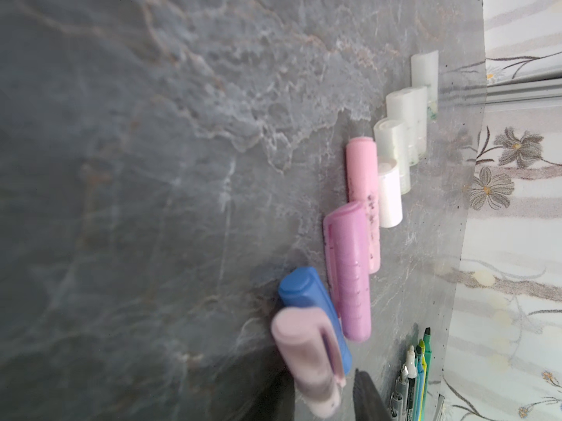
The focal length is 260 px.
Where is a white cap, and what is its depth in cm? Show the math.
Location: (389, 188)
Edges: (388, 160), (391, 227)
Size in pixels = √((391 - 388)² + (227 - 160)²) = 67 px
Real size ≈ 3.3 cm
Depth = focal length · real size / size in pixels = 260 · 3.3 / 67 = 12.8 cm
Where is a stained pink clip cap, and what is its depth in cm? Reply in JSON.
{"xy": [303, 333], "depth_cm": 7.9}
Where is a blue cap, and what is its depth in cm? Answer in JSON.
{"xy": [303, 292], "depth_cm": 8.2}
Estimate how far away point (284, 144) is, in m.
0.080
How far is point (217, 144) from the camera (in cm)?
6.2
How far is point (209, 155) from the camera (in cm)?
6.0
